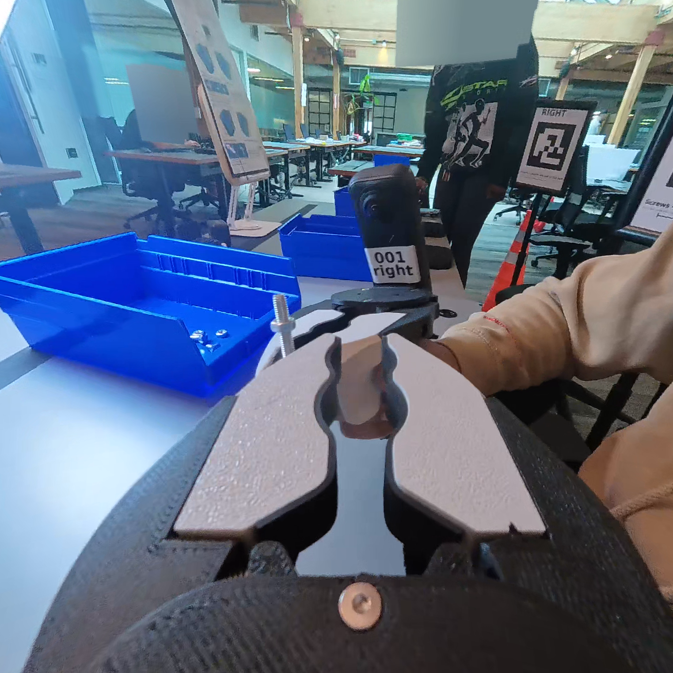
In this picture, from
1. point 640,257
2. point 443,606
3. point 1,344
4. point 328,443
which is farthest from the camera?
point 1,344

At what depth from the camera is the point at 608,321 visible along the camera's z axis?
333mm

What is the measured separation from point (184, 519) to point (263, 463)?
1.7 cm

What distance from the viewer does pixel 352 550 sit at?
24.5cm

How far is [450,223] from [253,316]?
1184mm

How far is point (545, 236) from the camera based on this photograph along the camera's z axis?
55.90 inches

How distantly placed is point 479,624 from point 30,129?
594.8 centimetres

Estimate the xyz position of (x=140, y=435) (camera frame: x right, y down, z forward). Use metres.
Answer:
(-0.184, 0.096, 0.347)

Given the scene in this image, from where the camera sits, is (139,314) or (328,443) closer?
(328,443)

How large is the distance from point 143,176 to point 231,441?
13.344 ft

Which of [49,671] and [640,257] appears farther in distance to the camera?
[640,257]

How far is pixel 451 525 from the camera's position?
0.061m

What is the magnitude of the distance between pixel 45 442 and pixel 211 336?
22.2 cm

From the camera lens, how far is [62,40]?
5.006 m

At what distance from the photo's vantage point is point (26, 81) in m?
4.662

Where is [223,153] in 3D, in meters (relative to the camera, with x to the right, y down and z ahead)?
(-0.295, -0.484, 1.019)

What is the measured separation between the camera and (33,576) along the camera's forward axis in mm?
235

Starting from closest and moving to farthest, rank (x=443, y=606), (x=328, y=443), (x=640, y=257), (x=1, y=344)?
1. (x=443, y=606)
2. (x=328, y=443)
3. (x=640, y=257)
4. (x=1, y=344)

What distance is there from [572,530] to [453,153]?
1.525 meters

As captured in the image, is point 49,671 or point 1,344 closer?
point 49,671

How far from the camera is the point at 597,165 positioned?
141.85 inches

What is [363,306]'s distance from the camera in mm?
241

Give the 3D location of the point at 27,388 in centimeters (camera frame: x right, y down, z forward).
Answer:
(-33.1, 5.9, 40.9)
